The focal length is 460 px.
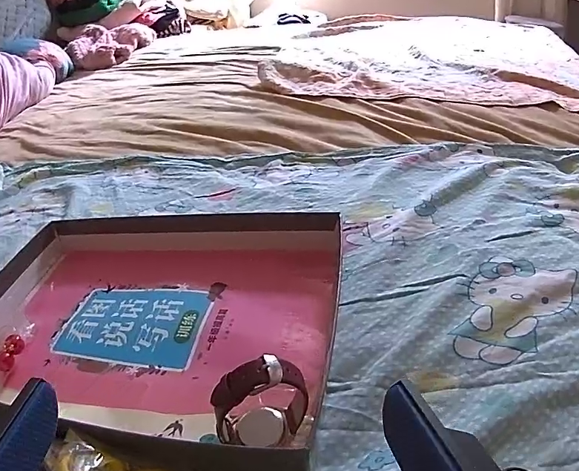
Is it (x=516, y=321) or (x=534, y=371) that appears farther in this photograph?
(x=516, y=321)

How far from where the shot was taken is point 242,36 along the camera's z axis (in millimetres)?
1499

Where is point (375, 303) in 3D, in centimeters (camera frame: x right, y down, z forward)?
(6.6, 5.1, 33.9)

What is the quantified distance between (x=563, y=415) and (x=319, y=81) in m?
0.74

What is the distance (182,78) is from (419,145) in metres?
0.73

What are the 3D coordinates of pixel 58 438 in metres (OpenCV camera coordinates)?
(-0.137, 0.123, 0.229)

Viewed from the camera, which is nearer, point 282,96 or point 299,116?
point 299,116

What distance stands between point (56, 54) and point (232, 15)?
1.31 meters

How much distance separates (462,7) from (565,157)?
2380 millimetres

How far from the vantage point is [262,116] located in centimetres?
73.5

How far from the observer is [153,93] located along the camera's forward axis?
3.247 feet

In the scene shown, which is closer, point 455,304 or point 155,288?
point 455,304

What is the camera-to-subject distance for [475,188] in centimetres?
46.0

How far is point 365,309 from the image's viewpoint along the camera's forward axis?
0.34 metres

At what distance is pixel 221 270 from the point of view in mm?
392

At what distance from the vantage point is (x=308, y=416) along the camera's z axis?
0.846 feet

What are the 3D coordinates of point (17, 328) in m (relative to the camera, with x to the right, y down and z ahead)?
(-0.238, 0.081, 0.343)

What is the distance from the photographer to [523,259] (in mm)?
352

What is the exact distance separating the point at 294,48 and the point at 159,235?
0.92 metres

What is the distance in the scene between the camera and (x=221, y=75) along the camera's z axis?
105.1cm

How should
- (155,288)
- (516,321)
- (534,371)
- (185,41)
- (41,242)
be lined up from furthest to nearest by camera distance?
(185,41) → (41,242) → (155,288) → (516,321) → (534,371)

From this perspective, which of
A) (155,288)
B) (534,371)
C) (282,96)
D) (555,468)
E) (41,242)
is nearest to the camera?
(555,468)

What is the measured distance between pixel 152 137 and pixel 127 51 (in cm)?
95.5
